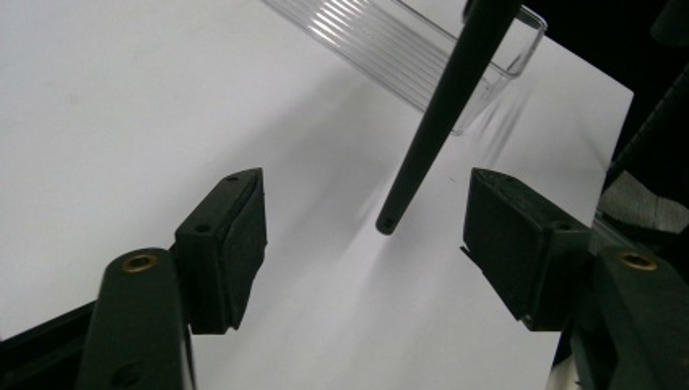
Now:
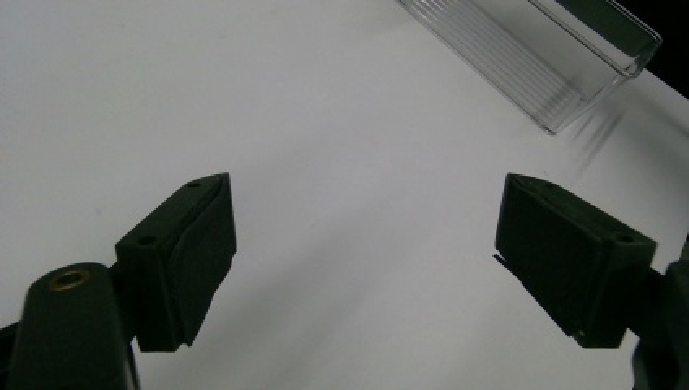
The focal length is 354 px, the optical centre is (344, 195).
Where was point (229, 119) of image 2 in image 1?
[93, 201]
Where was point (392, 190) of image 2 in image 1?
[287, 240]
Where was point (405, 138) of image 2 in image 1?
[298, 176]
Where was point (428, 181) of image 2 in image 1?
[326, 219]
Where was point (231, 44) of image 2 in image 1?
[87, 108]
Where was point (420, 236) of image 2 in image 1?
[320, 285]
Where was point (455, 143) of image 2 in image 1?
[354, 169]
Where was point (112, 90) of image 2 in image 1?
out of view
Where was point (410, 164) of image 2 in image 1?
[305, 205]
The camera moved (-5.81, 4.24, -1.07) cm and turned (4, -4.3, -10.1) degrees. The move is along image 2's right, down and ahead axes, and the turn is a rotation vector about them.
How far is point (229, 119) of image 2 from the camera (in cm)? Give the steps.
Same point in image 1: (93, 201)
Lens distortion: small
Without the rotation = (93, 201) rotated by (-4, 4.3, 10.1) degrees = (132, 185)
Parallax in x = 132 − 229 = -97 px
Pixels from centre = 132 − 344 = -212 px
Depth = (focal length × move right − pixels from centre × move ahead) / parallax = (354 × (-5.81) − (-212) × (-1.07)) / (-97) = (-2056.74 − 226.84) / (-97) = -2283.58 / (-97) = 23.5 cm
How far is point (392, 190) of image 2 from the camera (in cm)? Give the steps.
Same point in image 1: (287, 240)
Lens distortion: small
Without the rotation = (287, 240) rotated by (-4, 4.3, 10.1) degrees = (304, 256)
Parallax in x = 304 − 392 = -88 px
Pixels from centre = 304 − 344 = -40 px
Depth = (focal length × move right − pixels from centre × move ahead) / parallax = (354 × (-5.81) − (-40) × (-1.07)) / (-88) = (-2056.74 − 42.8) / (-88) = -2099.54 / (-88) = 23.9 cm
